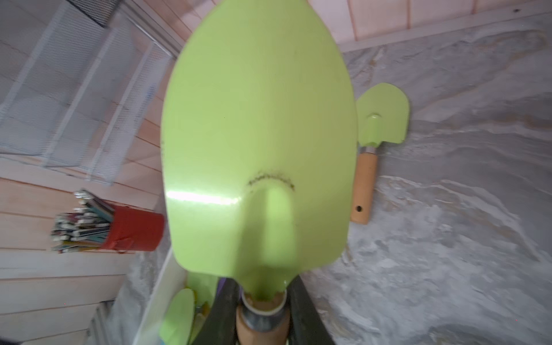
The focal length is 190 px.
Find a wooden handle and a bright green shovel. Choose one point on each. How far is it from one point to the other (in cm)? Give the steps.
Wooden handle: at (366, 161), depth: about 22.7 cm
Bright green shovel: at (259, 125), depth: about 6.2 cm
Difference in the image plane: about 12.2 cm
Depth difference = 22.7 - 6.2 = 16.5 cm
Straight-line distance = sqrt(difference in the image plane^2 + depth difference^2) = sqrt(12.2^2 + 16.5^2) = 20.5 cm
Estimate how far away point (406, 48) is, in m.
0.265
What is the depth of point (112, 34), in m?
0.423
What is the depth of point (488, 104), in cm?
19.6
